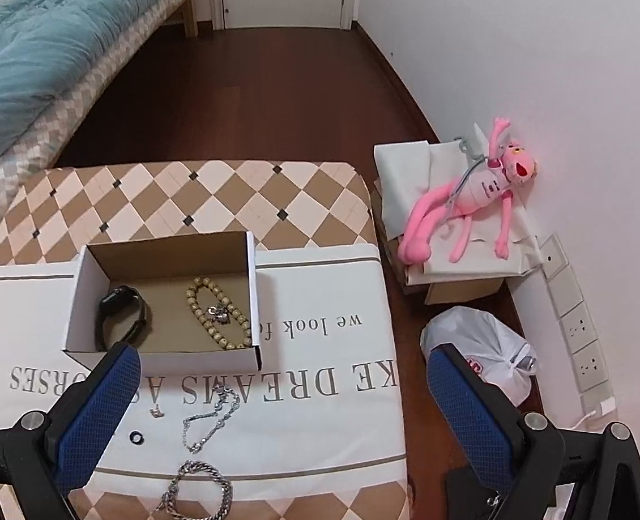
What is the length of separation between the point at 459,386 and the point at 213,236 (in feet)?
0.95

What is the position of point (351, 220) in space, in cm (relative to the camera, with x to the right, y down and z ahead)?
(4.1, -5.1, 45.0)

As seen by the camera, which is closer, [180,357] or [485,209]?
[180,357]

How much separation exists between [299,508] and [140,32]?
1.37m

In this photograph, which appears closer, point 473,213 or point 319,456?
point 319,456

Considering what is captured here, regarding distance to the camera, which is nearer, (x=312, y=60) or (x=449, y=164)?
(x=449, y=164)

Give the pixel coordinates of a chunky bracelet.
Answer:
(200, 494)

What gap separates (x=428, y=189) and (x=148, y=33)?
1.14m

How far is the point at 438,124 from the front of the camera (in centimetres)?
118.6

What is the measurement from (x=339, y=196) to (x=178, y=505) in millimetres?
415

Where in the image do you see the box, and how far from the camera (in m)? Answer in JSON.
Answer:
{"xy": [166, 359], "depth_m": 0.269}

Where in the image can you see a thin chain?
[212,419]

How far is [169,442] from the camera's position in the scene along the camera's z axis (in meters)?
0.28

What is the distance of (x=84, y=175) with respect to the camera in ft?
1.48

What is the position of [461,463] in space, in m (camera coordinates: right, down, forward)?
(0.346, 0.479, 0.677)

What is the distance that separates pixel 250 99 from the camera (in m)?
1.39

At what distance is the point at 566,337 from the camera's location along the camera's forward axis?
62.7cm

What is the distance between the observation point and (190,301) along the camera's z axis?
0.35 meters

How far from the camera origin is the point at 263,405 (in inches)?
12.22

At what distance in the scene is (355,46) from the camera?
186.6 centimetres
